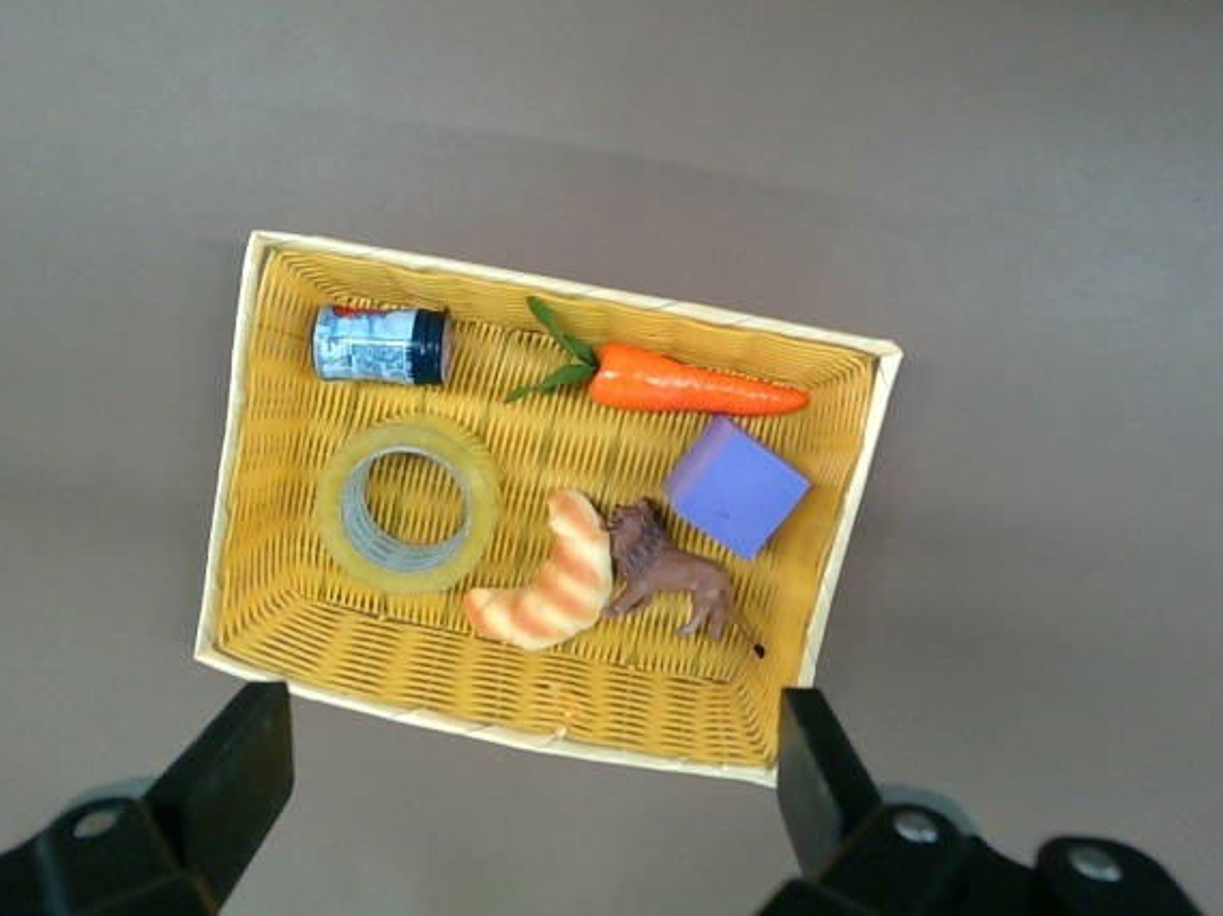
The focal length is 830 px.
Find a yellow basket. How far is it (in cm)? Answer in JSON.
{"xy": [642, 696], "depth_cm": 55.3}
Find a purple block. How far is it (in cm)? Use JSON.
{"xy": [732, 488], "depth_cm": 49.6}
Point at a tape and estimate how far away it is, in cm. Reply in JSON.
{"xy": [385, 563], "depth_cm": 52.6}
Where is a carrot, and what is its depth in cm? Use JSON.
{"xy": [627, 378], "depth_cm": 51.3}
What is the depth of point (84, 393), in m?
0.561
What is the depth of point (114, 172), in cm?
53.9
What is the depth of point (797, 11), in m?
0.519
